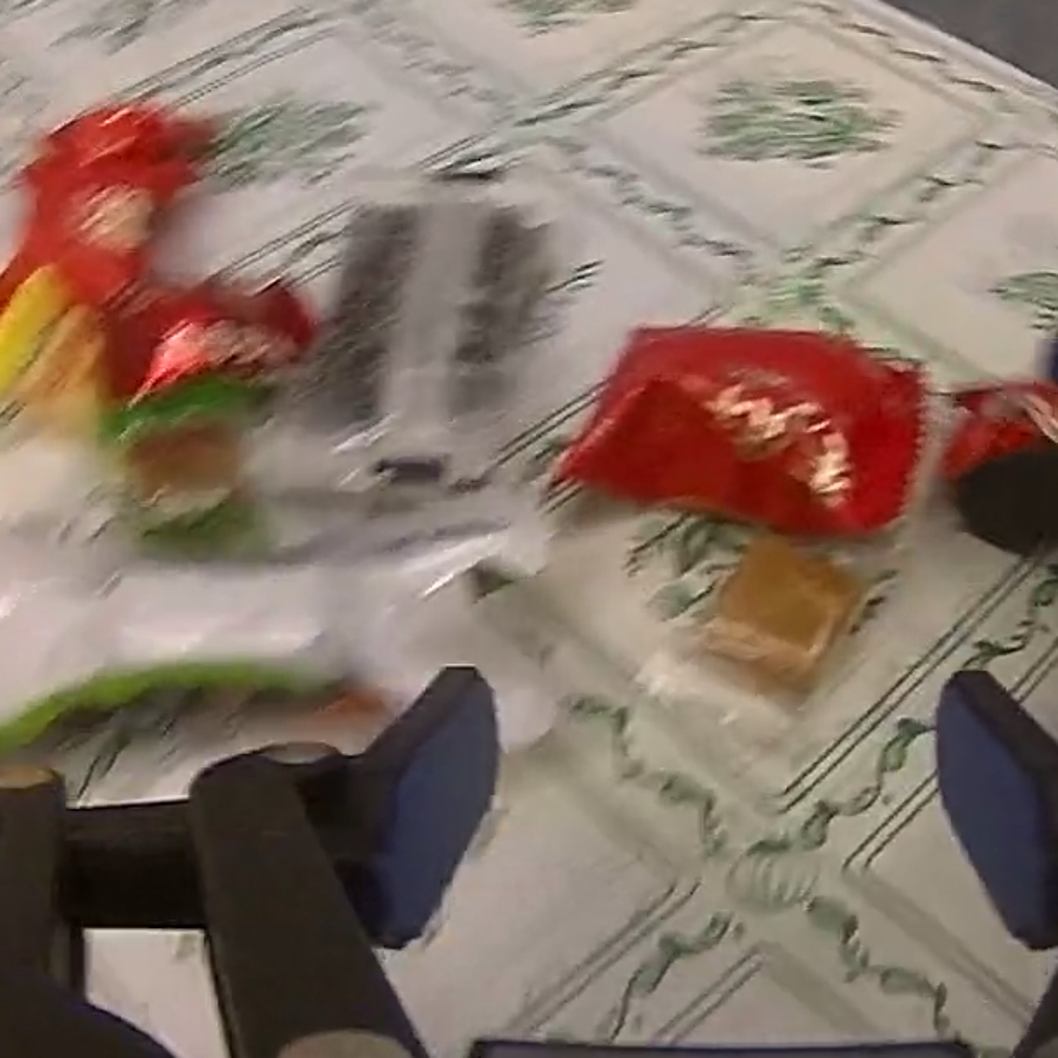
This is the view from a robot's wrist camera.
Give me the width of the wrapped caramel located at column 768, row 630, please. about 21 millimetres
